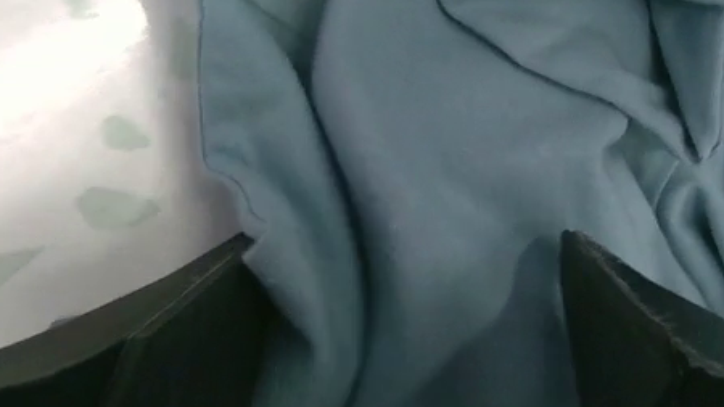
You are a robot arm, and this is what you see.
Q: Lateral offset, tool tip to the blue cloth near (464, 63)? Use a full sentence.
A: The left/right gap between the gripper fingers and the blue cloth measures 1 centimetre to the right.
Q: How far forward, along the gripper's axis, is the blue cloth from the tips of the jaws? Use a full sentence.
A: To be level with the blue cloth, the gripper must still advance 4 centimetres.
